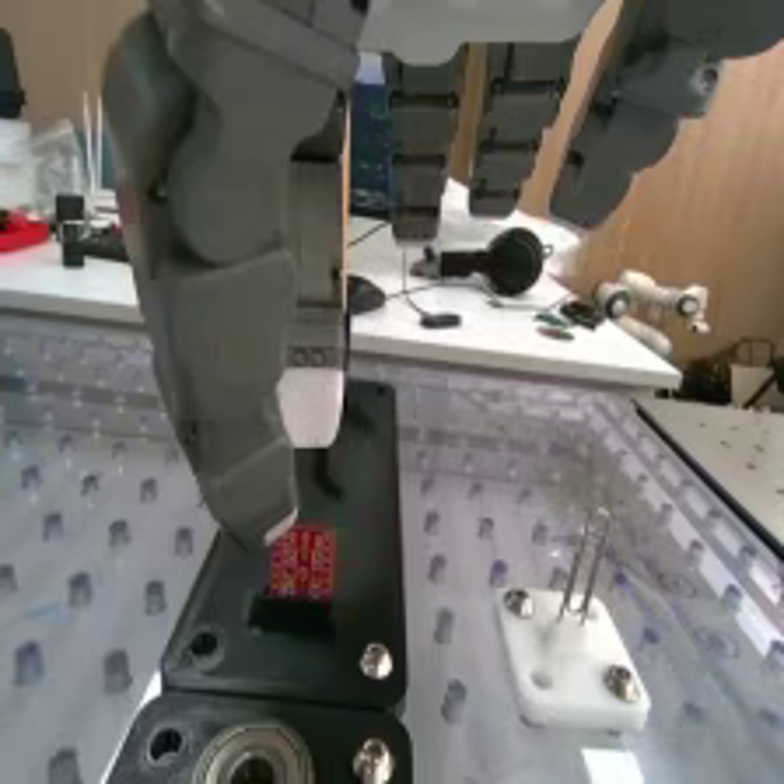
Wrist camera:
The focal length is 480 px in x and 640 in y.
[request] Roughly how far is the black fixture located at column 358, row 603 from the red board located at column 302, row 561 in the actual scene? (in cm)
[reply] approx. 2.2 centimetres
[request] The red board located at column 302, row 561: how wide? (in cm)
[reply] approx. 1.8 centimetres
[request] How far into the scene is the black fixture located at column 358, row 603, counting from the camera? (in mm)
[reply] approx. 153 millimetres
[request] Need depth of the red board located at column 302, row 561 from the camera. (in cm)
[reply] approx. 14.4 centimetres
